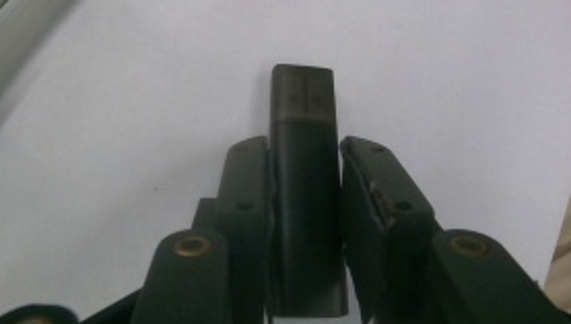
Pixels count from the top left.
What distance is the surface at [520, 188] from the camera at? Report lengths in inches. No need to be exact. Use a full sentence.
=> The camera sees the surface at [520, 188] at a depth of 5 inches.
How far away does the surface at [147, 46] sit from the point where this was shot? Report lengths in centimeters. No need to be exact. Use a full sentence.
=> Along the camera's viewing axis, the surface at [147, 46] is 11 centimeters out.
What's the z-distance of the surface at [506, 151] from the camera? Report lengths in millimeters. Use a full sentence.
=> Seen from the camera, the surface at [506, 151] lies at a depth of 134 millimeters.
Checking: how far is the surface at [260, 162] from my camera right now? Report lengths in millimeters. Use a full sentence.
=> The surface at [260, 162] has a depth from the camera of 88 millimeters.
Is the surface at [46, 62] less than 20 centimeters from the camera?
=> yes
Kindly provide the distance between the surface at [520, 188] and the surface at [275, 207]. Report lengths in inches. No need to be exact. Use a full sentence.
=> Measured point to point, the surface at [520, 188] and the surface at [275, 207] are 3 inches apart.
